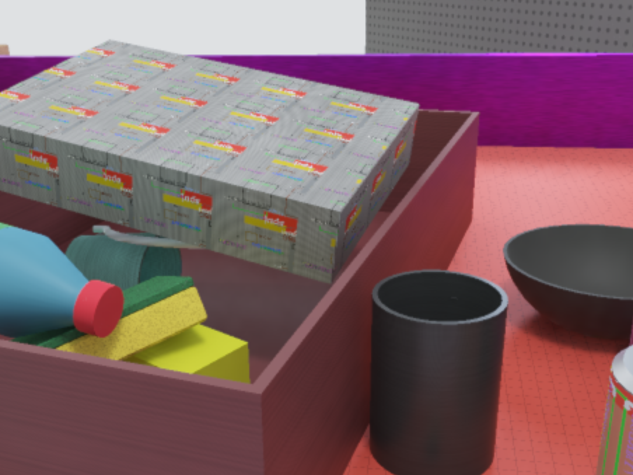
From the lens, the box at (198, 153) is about 54.6 centimetres away.
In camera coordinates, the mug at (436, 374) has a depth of 43.4 centimetres.
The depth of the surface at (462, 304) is 49.2 centimetres.
